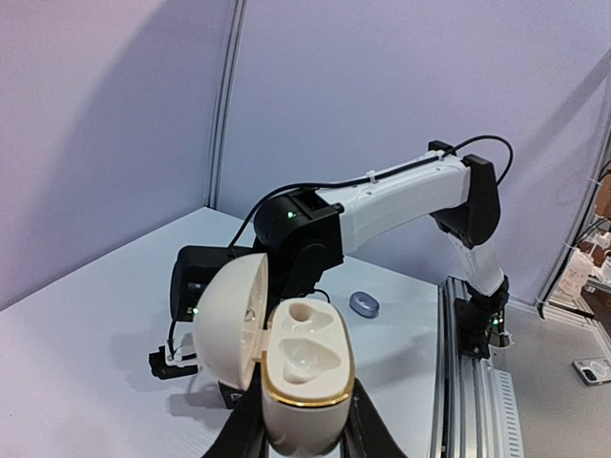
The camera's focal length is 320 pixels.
The camera depth at the surface at column 79, row 173 is 51.0 cm.
The camera depth at the surface at column 136, row 87 is 57.2 cm.
The camera depth at the surface at column 250, row 93 is 85.4 cm.
